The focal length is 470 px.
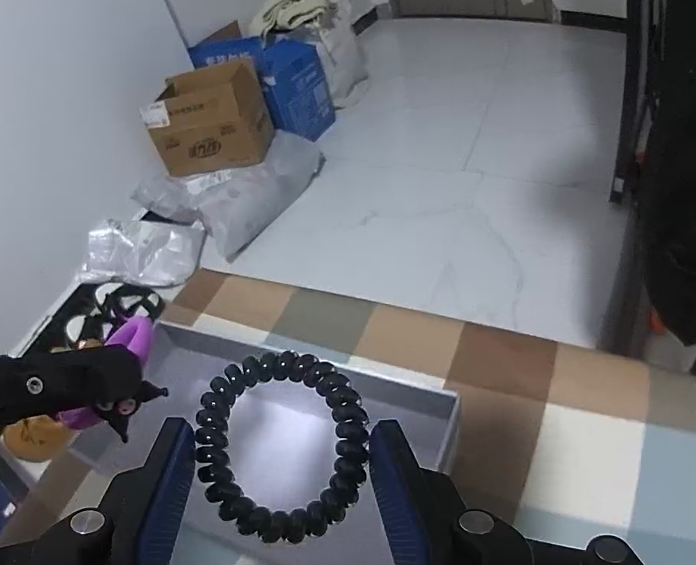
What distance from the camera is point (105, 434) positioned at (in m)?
0.231

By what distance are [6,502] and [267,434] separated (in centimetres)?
67.8

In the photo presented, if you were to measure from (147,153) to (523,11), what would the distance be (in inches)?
74.64

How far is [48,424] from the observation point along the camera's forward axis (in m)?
0.723

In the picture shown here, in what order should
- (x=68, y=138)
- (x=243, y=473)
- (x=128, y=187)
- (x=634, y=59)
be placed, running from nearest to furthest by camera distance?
1. (x=243, y=473)
2. (x=634, y=59)
3. (x=68, y=138)
4. (x=128, y=187)

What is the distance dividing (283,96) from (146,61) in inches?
15.04

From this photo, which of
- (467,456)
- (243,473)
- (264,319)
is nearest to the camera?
(243,473)

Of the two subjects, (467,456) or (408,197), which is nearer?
(467,456)

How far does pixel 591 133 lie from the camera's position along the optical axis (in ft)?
3.846

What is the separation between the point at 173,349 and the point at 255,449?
91 millimetres

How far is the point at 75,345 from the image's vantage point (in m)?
0.875

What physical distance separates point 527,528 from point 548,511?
0.014m

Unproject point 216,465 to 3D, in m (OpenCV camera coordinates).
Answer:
(-0.034, 0.048, 0.113)

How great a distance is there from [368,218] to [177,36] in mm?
752

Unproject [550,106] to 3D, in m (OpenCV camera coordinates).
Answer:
(0.649, -0.551, 1.308)

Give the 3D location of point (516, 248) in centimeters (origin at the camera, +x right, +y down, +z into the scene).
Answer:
(34.9, -7.2, 92.5)

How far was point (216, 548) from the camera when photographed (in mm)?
219

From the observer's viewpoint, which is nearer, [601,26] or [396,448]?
[396,448]

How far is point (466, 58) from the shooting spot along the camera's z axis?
166.3cm

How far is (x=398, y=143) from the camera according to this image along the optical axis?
4.210 ft

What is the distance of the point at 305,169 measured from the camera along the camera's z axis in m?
1.177

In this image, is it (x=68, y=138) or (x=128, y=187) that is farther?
(x=128, y=187)

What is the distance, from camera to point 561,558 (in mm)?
71
